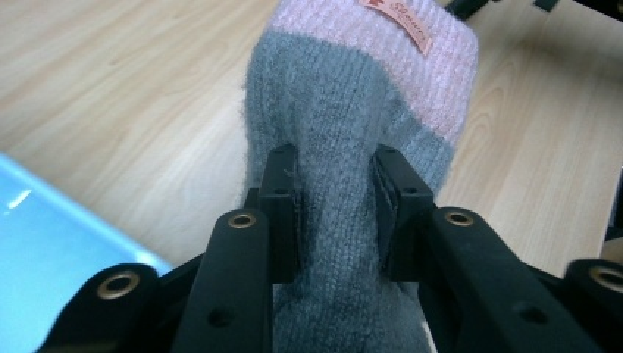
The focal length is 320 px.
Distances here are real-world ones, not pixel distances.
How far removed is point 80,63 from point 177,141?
0.410 ft

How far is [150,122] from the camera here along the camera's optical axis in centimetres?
25.8

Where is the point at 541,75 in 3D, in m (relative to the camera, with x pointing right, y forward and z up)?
(0.230, 0.314, 0.099)

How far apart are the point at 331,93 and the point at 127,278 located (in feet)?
0.209

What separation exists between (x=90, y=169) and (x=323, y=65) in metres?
0.225

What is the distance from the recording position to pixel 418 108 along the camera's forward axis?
0.099m

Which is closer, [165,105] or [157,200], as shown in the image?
[157,200]

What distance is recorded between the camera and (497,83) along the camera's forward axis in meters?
0.305

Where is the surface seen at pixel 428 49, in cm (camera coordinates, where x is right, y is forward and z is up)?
(3.9, 10.5, 4.2)

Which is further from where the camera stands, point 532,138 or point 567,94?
point 567,94

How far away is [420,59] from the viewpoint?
0.102 metres

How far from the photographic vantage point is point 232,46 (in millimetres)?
302

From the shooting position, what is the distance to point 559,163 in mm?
267

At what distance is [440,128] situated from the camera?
100 millimetres

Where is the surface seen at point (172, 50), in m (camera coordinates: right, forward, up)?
(-0.128, 0.295, 0.116)

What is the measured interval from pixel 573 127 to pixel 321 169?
0.316 m

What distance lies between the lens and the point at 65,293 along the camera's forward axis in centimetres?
19.5

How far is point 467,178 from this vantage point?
25.5 centimetres

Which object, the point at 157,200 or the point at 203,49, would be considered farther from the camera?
the point at 203,49

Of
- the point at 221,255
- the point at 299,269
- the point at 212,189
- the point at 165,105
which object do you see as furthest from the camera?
the point at 165,105

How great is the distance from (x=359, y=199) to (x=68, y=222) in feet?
0.729

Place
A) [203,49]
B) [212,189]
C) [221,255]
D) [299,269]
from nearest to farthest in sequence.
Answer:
[221,255] < [299,269] < [212,189] < [203,49]

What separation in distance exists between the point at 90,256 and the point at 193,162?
91mm
